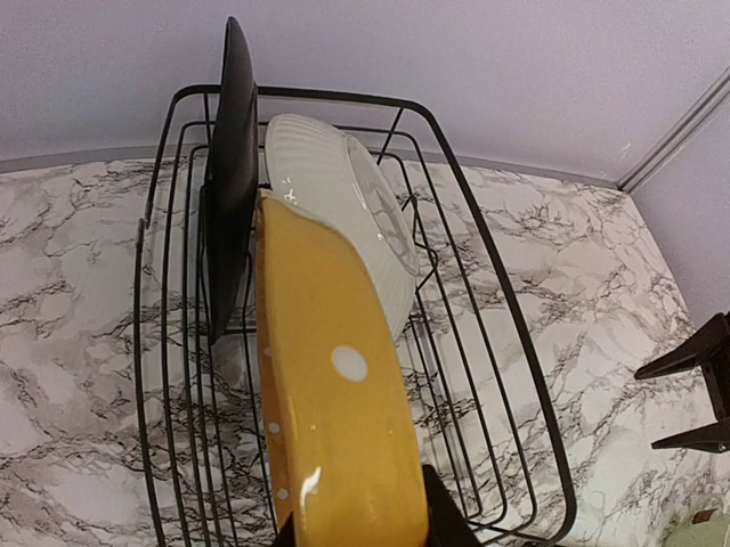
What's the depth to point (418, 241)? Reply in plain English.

0.431 m or so.

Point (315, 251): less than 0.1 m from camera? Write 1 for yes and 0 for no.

1

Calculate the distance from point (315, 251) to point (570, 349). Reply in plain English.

Close to 0.435 m.

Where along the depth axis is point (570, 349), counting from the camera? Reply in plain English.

Around 0.424 m.

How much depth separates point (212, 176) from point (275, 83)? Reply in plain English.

0.229 m.

